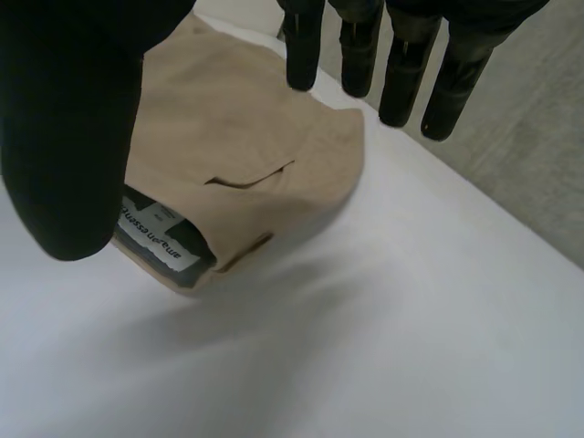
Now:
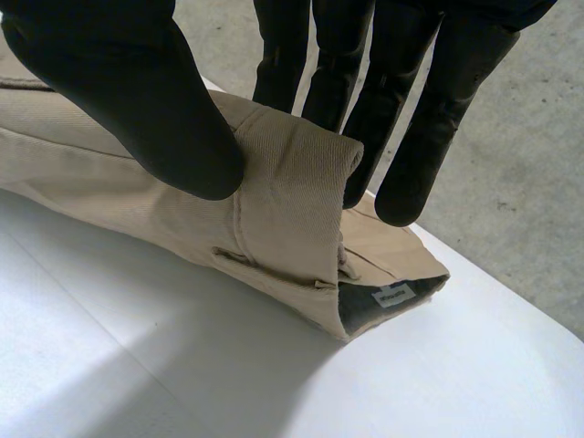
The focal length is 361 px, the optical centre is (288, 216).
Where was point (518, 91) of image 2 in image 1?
out of view
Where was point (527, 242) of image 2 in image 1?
out of view
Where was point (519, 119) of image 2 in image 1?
out of view
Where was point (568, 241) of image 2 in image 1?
out of view
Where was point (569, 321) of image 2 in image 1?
out of view
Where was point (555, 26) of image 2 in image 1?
out of view
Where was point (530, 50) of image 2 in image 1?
out of view
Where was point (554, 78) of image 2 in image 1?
out of view
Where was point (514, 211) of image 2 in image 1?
out of view
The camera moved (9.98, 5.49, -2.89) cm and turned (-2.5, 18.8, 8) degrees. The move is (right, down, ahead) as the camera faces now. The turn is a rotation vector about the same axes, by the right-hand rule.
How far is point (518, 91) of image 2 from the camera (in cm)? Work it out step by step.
In image 1: out of view, so can't triangulate
Depth ≈ 53.4 cm
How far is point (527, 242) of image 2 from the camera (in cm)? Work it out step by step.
In image 1: out of view, so can't triangulate
Depth ≈ 57.6 cm
